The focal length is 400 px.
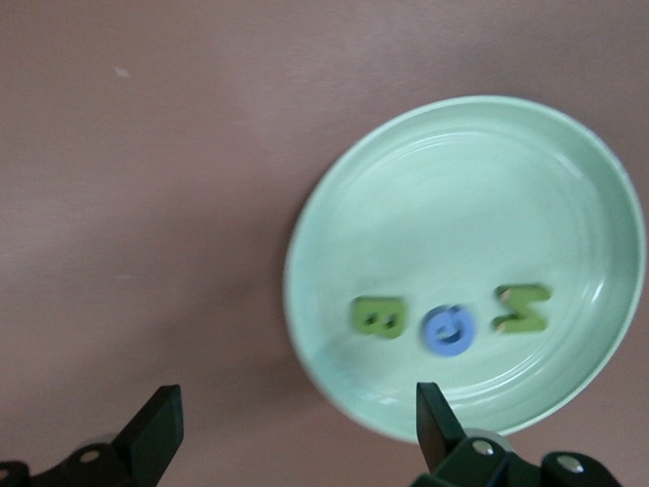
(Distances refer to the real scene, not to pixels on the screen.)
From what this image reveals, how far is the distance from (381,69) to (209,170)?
0.108m

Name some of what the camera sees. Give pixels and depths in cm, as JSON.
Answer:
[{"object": "pale green plate", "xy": [568, 163], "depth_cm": 21.4}, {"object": "blue letter", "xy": [447, 330], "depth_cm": 23.9}]

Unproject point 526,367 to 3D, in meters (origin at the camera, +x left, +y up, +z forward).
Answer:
(-0.127, -0.078, 0.246)

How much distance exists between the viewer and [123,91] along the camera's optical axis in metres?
0.206

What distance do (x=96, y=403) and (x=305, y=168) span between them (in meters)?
0.194

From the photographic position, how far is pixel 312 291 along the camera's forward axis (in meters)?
0.224

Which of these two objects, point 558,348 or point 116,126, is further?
point 558,348

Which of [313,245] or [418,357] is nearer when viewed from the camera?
[313,245]

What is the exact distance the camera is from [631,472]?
28.0 cm

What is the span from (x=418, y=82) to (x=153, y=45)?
0.140 metres

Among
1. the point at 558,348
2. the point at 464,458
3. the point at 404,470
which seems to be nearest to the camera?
the point at 464,458

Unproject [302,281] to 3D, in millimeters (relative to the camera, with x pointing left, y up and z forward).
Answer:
(12, -21, 216)

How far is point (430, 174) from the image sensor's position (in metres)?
0.221

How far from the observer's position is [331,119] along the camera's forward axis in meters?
0.215

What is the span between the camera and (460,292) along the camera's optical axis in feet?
0.782

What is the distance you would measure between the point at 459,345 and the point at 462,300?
0.088ft

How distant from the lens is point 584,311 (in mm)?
237

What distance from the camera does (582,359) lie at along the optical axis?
23.6 centimetres
